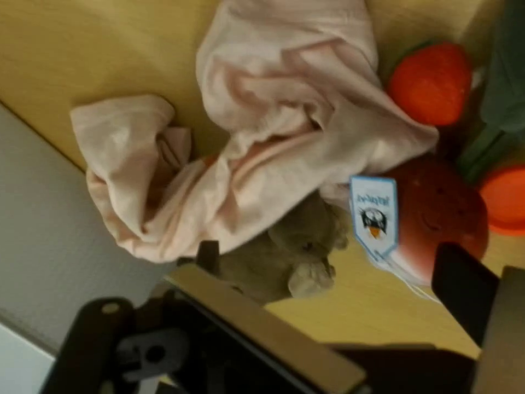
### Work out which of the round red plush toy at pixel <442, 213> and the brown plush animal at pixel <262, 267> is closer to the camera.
The round red plush toy.

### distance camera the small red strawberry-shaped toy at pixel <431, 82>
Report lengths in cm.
22.0 cm.

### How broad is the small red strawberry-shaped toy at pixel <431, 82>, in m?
0.042 m.

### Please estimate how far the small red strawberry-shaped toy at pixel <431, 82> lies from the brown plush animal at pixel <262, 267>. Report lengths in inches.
6.8 in.

